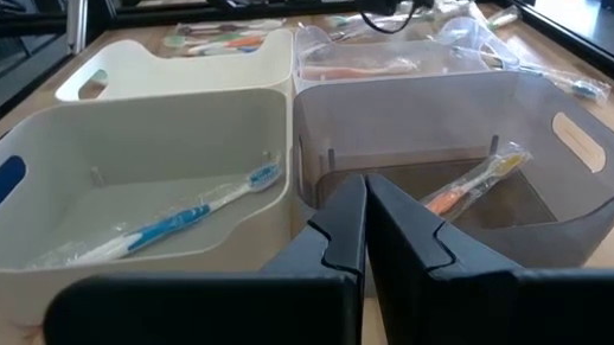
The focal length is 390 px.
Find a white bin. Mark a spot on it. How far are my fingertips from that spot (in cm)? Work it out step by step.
Where the fingertips would meet: pixel (371, 196), depth: about 10.9 cm
White bin: pixel (135, 74), depth: about 41.3 cm
Ahead = object depth - fingertip depth = 41.3 - 10.9 = 30.4 cm
Right of the fingertips: about -22.3 cm
Down from the fingertips: about -7.9 cm
Total distance = sqrt(ahead^2 + right^2 + down^2) = sqrt(30.4^2 + (-22.3)^2 + (-7.9)^2) = 38.5 cm
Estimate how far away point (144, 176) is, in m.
0.333
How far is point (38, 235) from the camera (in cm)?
27.7
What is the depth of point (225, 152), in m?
0.328
